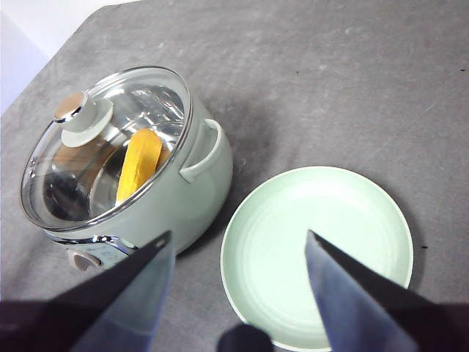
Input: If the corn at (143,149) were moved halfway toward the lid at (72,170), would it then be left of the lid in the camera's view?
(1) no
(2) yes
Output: (1) no
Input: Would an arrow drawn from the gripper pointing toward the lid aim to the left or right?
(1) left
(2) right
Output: (1) left
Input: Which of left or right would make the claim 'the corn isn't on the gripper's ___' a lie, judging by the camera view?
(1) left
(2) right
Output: (1) left
